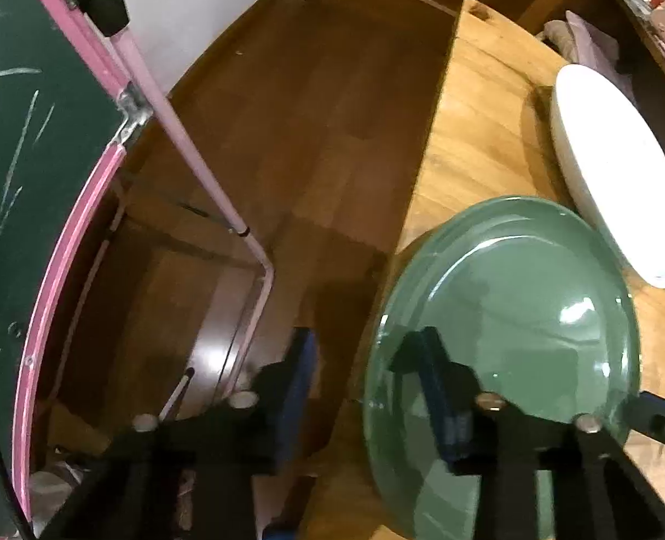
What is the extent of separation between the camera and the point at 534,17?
0.728m

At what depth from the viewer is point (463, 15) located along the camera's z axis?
19.6 cm

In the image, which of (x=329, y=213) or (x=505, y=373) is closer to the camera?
(x=505, y=373)

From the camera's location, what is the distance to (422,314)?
0.426 feet

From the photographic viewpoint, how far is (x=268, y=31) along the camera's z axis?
3.118ft

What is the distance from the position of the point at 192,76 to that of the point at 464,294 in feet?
3.339

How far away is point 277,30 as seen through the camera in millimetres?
958

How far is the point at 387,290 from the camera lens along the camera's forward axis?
0.133 metres

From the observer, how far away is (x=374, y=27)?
3.406ft

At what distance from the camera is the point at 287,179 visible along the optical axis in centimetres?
86.3

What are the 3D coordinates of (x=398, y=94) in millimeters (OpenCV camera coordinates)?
(208, -577, 985)

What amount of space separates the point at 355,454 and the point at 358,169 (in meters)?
0.863

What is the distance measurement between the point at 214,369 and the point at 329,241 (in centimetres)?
42.5

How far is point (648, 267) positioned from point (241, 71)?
1.097 metres

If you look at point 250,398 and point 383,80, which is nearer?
point 250,398

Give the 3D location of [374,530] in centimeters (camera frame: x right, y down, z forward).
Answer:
(1.5, 11.3, 11.3)

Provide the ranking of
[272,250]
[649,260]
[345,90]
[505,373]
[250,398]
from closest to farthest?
[250,398], [505,373], [649,260], [272,250], [345,90]

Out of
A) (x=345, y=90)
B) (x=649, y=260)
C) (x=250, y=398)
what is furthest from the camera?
(x=345, y=90)

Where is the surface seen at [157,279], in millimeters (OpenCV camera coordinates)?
(-432, 27, 753)

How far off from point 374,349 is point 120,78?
0.279m

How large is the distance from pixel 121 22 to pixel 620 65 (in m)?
1.163

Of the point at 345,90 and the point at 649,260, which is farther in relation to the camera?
the point at 345,90

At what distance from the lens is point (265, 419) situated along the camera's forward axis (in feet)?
0.245
